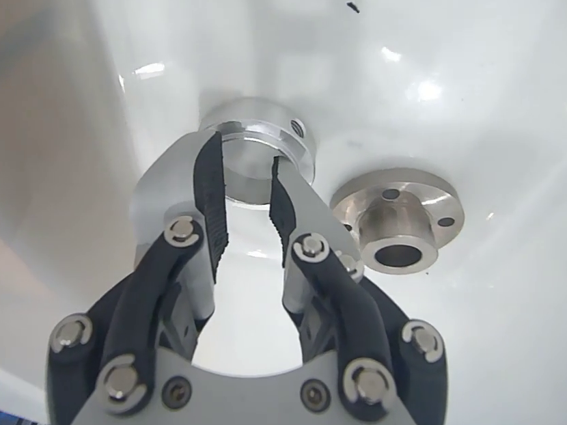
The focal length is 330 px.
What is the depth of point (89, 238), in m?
0.14
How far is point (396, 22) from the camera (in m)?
0.10
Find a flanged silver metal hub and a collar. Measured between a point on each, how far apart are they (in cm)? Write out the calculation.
Flanged silver metal hub: pixel (399, 225), depth ≈ 12.7 cm
Collar: pixel (259, 121), depth ≈ 11.8 cm
Offset across the image ≈ 6.8 cm
Depth offset = 12.7 − 11.8 = 0.9 cm
Total distance = √(offset across the image² + depth offset²) = √(6.8² + 0.9²) = 6.9 cm
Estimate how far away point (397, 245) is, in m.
0.13
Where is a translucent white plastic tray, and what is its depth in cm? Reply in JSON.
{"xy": [503, 6], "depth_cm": 8.7}
